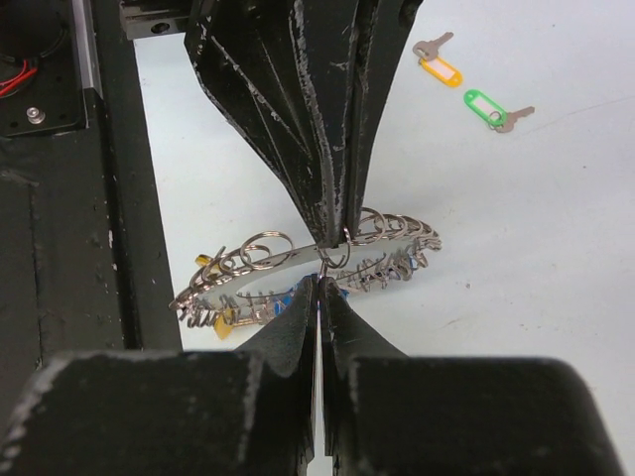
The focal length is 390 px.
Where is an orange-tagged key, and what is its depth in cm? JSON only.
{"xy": [444, 71], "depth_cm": 40.3}
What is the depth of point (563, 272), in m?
0.36
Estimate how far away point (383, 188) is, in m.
0.36
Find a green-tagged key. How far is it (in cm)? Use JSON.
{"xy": [477, 101], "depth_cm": 39.7}
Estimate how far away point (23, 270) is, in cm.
31.1
